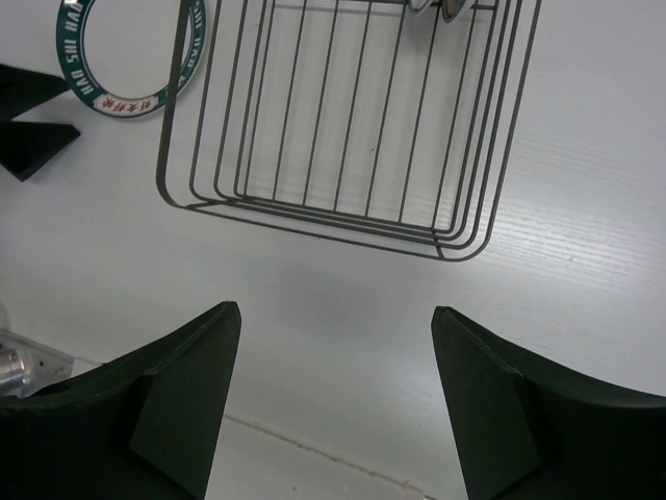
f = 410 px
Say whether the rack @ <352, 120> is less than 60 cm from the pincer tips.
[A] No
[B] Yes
[B]

